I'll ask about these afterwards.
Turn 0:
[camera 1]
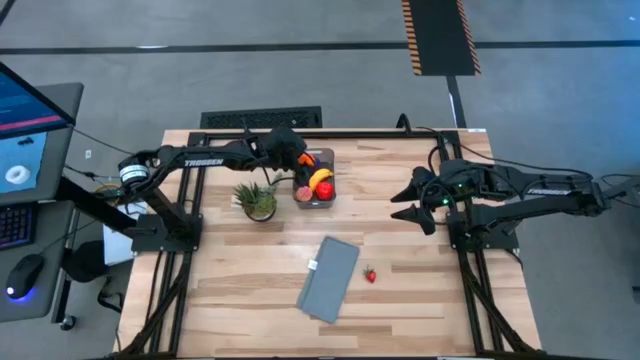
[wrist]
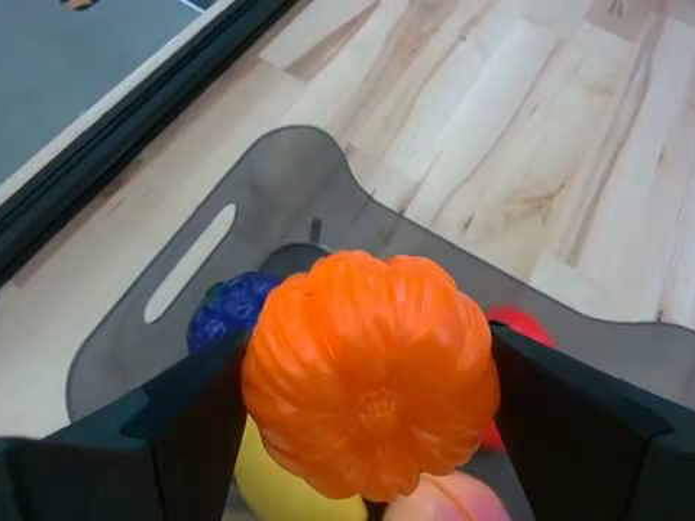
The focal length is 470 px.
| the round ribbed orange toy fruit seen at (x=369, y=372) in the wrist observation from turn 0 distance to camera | 7.9cm |
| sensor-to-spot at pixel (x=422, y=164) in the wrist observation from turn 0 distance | 29.3cm |
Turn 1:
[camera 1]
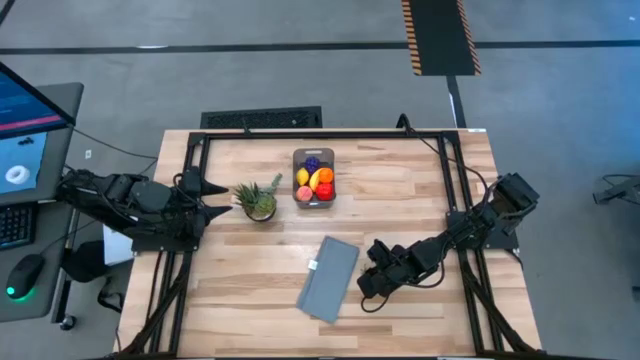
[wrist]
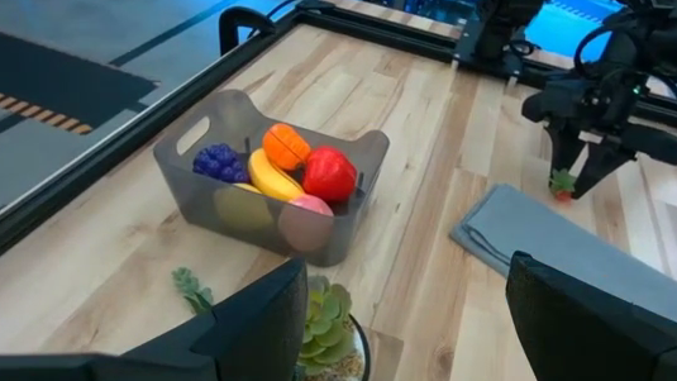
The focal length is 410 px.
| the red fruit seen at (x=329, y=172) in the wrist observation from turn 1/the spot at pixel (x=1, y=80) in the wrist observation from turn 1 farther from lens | The spot at pixel (x=1, y=80) in the wrist observation from turn 1 |
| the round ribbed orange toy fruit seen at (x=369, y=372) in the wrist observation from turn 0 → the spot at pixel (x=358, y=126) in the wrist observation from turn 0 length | 24.4cm |
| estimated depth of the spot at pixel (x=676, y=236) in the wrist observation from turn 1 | 47.4cm |
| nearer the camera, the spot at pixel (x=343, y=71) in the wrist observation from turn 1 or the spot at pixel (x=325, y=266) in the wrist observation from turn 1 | The spot at pixel (x=325, y=266) in the wrist observation from turn 1 |
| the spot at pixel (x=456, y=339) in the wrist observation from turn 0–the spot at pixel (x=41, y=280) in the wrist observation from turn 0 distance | 22.6cm |
